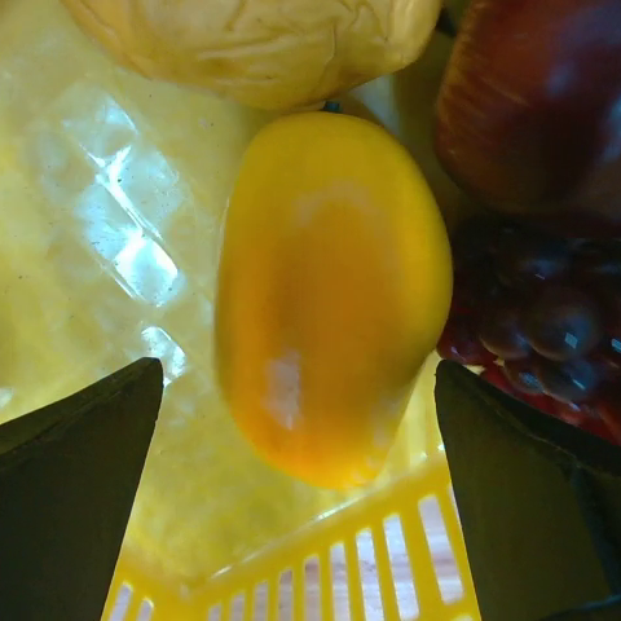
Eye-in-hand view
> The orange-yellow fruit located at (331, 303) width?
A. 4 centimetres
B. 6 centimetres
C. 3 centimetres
B
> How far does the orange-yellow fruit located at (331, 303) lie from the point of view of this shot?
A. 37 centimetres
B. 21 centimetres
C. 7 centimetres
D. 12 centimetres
D
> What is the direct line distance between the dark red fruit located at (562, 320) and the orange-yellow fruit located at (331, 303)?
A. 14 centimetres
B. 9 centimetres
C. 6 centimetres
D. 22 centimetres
C
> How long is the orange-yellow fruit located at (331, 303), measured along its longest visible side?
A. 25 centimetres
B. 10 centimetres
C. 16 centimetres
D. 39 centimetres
B
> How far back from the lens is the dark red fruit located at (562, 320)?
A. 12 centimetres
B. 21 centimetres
A
